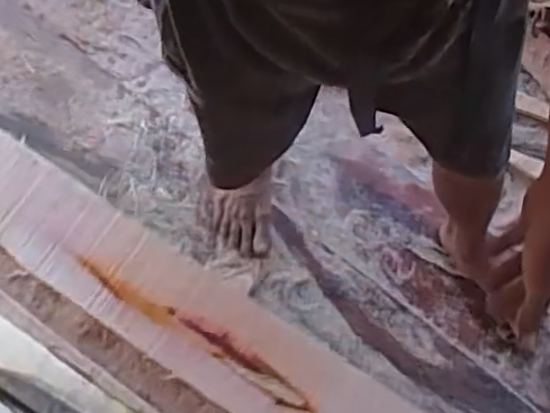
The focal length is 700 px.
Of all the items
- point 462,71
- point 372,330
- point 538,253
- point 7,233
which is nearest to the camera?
point 538,253

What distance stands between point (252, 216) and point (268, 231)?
0.124 ft

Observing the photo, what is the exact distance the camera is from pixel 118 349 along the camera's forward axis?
1383mm

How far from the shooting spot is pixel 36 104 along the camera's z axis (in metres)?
1.355

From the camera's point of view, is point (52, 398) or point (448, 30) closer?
point (448, 30)

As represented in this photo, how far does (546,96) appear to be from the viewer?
127.6cm

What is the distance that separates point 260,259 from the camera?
1.249 m

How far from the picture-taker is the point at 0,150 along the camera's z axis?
73.3cm

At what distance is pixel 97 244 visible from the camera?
70.5 centimetres

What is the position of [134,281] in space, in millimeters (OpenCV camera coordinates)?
(-129, 69, 699)

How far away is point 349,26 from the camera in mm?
518

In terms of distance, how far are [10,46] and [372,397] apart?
105.0 centimetres

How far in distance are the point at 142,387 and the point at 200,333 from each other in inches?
28.88

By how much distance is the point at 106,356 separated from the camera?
1.376 metres

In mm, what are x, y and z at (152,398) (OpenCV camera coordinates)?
(-214, 343, 1363)

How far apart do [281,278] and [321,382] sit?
0.573 meters

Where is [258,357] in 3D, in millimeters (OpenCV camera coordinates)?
(-12, 137, 675)

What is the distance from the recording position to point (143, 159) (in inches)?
52.06

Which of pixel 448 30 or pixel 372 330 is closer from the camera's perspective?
pixel 448 30

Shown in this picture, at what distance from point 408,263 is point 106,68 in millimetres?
674

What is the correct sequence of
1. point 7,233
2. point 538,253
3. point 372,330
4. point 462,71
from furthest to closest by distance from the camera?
point 372,330 > point 7,233 > point 462,71 > point 538,253

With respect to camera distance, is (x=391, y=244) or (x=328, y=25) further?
(x=391, y=244)

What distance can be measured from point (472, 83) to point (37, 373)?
39.75 inches
